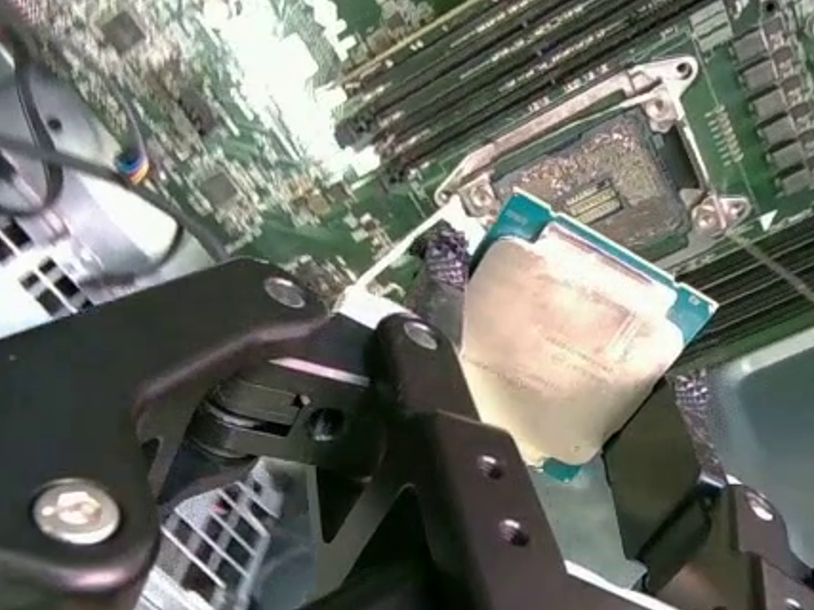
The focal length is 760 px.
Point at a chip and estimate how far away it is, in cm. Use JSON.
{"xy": [574, 332], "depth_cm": 14.2}
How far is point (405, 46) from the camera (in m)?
0.25
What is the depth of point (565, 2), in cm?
24.3
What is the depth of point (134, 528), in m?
0.06
